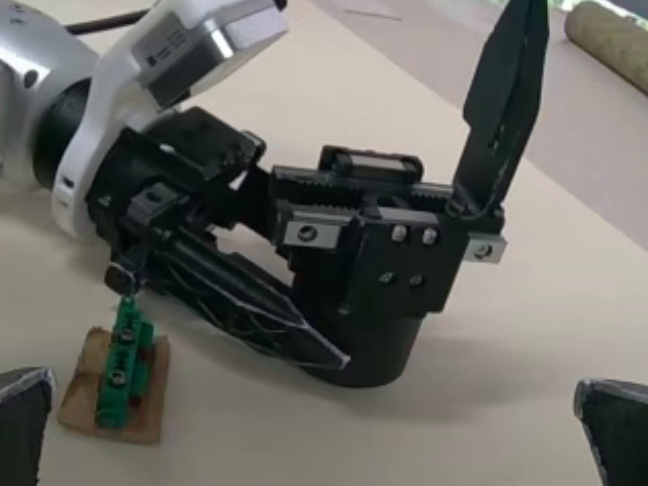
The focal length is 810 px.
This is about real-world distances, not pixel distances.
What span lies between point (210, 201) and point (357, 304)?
6.2 centimetres

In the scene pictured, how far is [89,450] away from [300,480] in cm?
6.0

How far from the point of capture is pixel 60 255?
29.1cm

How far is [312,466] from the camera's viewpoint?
0.230 meters

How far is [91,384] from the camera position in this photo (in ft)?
0.770

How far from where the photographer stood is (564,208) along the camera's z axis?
456 mm

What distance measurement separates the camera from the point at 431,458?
24.5 cm

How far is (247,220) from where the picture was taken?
0.939 feet

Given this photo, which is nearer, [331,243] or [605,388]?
[605,388]

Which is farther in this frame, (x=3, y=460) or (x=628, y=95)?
(x=628, y=95)

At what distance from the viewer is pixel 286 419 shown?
0.800ft

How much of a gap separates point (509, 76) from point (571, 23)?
0.607 m

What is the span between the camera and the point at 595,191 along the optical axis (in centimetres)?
49.3

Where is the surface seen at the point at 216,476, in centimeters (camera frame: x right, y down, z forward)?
(-3.0, 6.5, 21.8)

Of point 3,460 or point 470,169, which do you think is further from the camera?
point 470,169

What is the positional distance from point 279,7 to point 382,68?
36.8 centimetres

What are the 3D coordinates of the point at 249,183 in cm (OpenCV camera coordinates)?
(-2.6, -2.0, 28.0)

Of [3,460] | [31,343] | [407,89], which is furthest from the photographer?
[407,89]

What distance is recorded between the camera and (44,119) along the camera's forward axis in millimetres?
292

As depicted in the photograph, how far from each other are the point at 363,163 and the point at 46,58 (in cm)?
12.3

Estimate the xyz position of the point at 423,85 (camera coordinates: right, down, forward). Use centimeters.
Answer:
(7.2, -11.5, 60.4)

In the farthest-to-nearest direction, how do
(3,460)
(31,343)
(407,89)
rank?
(407,89) > (31,343) > (3,460)
